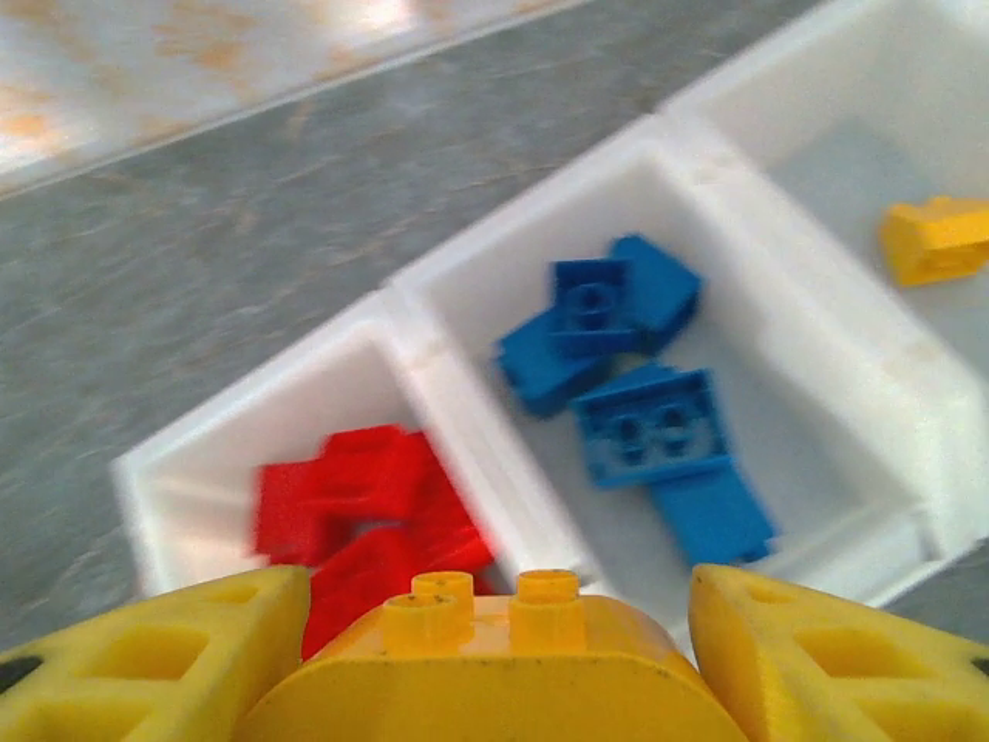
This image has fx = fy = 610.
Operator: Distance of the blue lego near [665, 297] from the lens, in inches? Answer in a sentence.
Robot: The blue lego near [665, 297] lies at roughly 9.7 in from the camera.
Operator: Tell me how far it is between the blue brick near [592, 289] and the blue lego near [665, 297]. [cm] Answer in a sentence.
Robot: The straight-line distance between the blue brick near [592, 289] and the blue lego near [665, 297] is 3.6 cm.
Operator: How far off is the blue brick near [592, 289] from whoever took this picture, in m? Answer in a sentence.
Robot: The blue brick near [592, 289] is at a depth of 0.230 m.
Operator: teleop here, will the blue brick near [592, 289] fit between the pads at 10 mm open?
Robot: no
